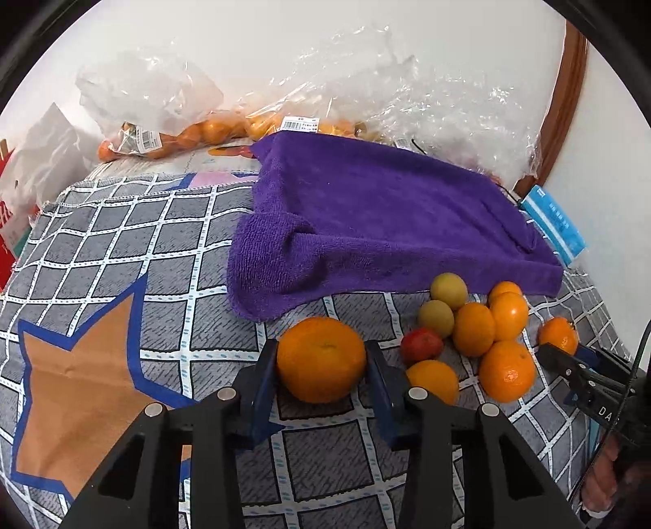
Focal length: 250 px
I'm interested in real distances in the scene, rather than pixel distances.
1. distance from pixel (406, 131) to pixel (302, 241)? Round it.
30 centimeters
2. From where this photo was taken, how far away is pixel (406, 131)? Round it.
31 centimeters
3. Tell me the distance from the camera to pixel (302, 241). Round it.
13 centimeters
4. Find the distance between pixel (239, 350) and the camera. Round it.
12 centimeters
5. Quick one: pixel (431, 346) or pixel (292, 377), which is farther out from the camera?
Pixel (431, 346)
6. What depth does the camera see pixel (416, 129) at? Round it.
30 centimeters
